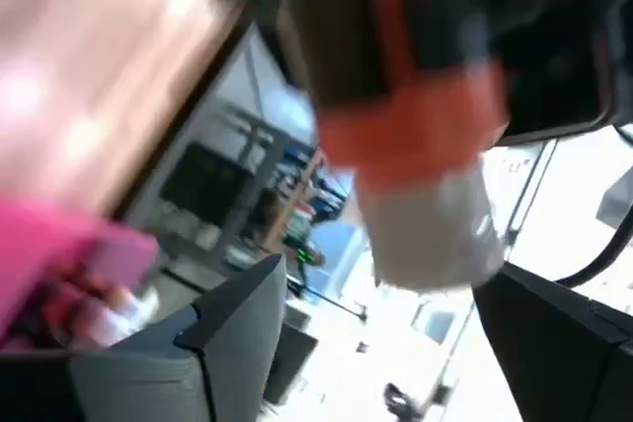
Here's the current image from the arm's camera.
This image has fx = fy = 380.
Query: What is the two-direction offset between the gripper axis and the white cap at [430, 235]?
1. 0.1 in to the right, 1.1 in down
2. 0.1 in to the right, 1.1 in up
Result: 2
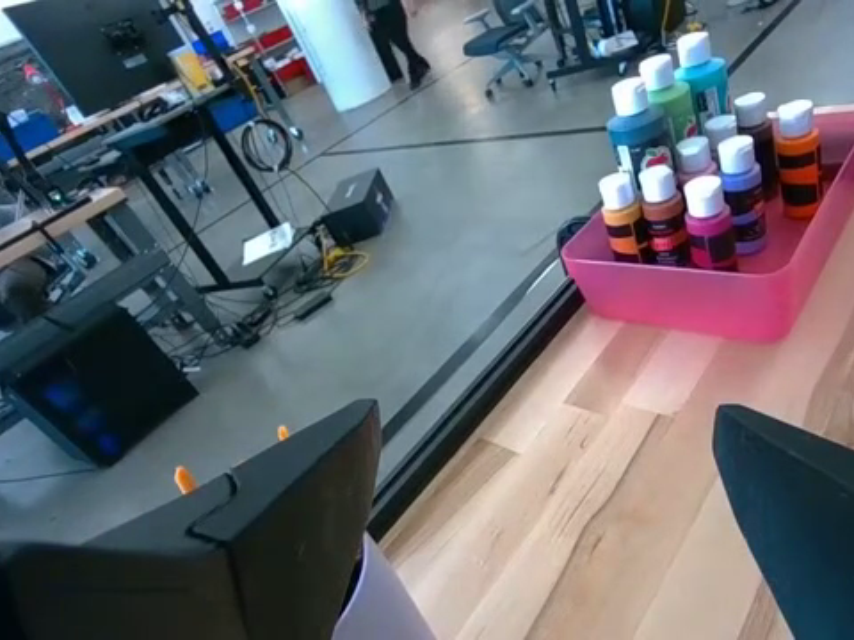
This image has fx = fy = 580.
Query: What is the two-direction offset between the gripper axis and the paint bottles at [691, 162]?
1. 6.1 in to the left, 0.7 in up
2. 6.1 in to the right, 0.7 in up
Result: 2
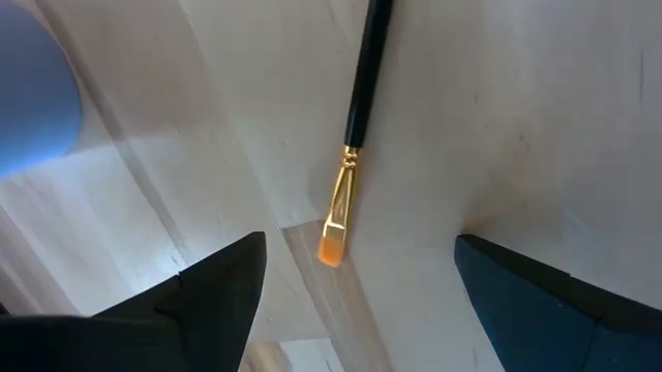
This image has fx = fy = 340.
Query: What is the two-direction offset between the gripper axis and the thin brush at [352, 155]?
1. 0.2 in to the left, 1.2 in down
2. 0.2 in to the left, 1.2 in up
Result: 2
